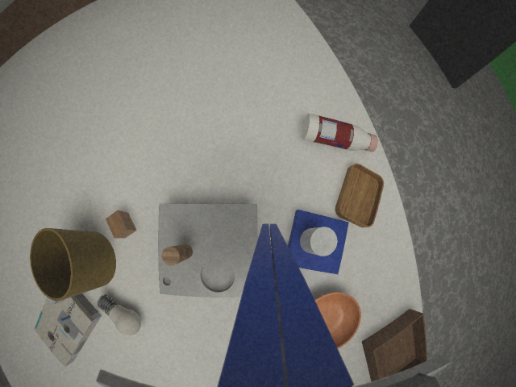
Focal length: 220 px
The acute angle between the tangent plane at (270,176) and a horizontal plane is 0°.
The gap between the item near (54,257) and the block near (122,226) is 2.9 cm.
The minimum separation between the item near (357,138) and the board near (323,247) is 10.6 cm.
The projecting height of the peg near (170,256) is 6.1 cm.
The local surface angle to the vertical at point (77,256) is 0°.
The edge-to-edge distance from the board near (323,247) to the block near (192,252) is 4.0 cm.
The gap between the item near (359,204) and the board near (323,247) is 0.4 cm.
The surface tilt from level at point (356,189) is 0°.
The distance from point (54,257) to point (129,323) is 15.0 cm.
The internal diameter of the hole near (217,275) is 4.1 cm.
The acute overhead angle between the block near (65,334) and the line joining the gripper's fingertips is 52°.
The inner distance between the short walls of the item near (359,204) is 8.5 cm.
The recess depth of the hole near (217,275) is 1.0 cm.
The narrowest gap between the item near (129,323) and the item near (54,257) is 1.3 cm.
